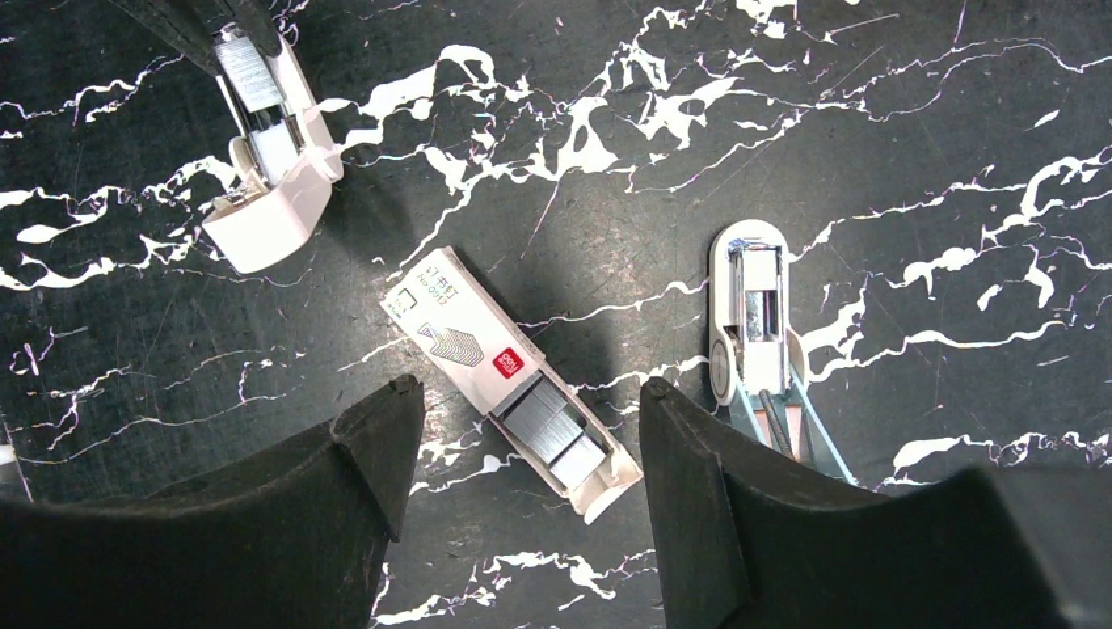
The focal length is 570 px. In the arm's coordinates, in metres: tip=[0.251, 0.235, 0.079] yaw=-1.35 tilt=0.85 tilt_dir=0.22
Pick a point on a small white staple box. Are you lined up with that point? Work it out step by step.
Small white staple box: at (472, 341)
Spot straight below the gripper: (532, 368)
Offset right in the image ≈ -0.020 m
Offset up in the image ≈ 0.010 m
Image right, in the arm's axes = (cos(yaw), sin(yaw)) = (cos(-1.35), sin(-1.35)) = (0.219, -0.976)
Image up, in the arm's axes = (-sin(yaw), cos(yaw)) = (0.976, 0.219)
Move = offset right · image right + offset up · image up = -0.020 · (0.219, -0.976) + 0.010 · (0.976, 0.219) = (0.005, 0.022) m
Goal = tip + move = (0.251, 0.235) + (0.005, 0.022) = (0.256, 0.257) m
Length of the move = √(0.005² + 0.022²) = 0.023 m
Lined up (within 0.02 m)? 0.023 ≥ 0.02, so no
